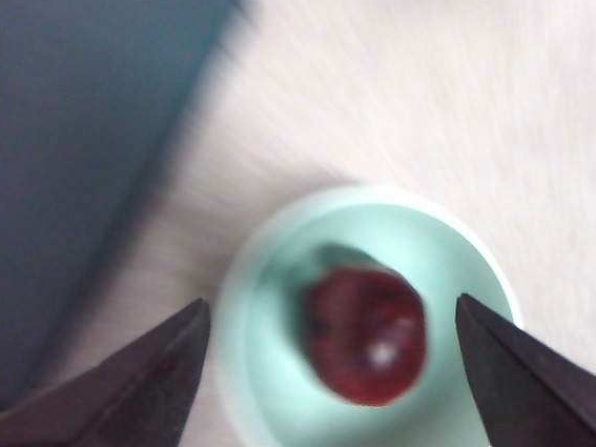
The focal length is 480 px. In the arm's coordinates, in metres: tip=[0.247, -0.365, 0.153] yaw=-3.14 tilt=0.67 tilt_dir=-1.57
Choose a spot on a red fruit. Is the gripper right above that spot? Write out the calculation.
Red fruit: at (365, 331)
Spot straight below the gripper: (337, 324)
Gap right in the image: about 0.011 m
Gap up in the image: about -0.004 m
Image right, in the arm's axes = (cos(yaw), sin(yaw)) = (cos(-3.14), sin(-3.14)) = (-1.000, -0.002)
Image up, in the arm's axes = (-sin(yaw), cos(yaw)) = (0.002, -1.000)
Move = gap right * image right + gap up * image up = 0.011 * (-1.000, -0.002) + (-0.004) * (0.002, -1.000) = (-0.011, 0.004) m
New position = tip + move = (0.247, -0.365) + (-0.011, 0.004) = (0.236, -0.361) m
Distance to move = sqrt((-0.011)^2 + 0.004^2) = 0.012 m
Lined up (within 0.02 m)? 0.012 < 0.02, so yes
